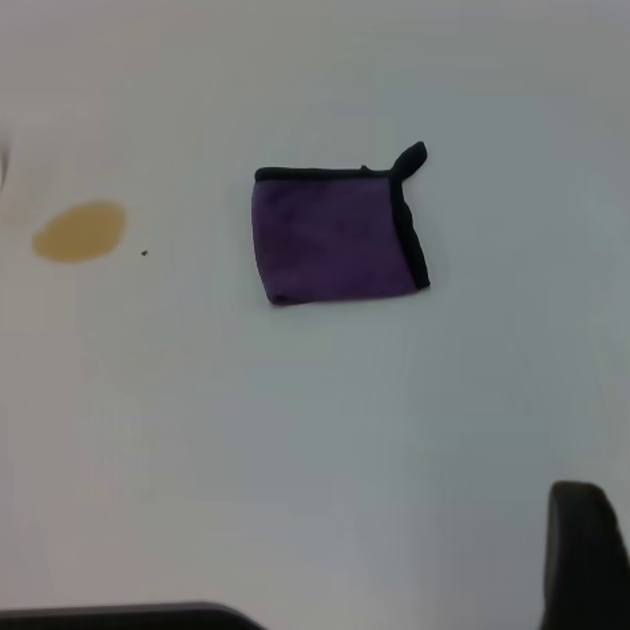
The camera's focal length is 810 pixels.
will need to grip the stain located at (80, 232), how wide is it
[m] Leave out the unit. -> 0.066
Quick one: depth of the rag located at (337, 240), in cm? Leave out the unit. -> 57.9
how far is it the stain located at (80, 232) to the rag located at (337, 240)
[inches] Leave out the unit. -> 7.4
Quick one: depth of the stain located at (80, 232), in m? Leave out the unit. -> 0.595
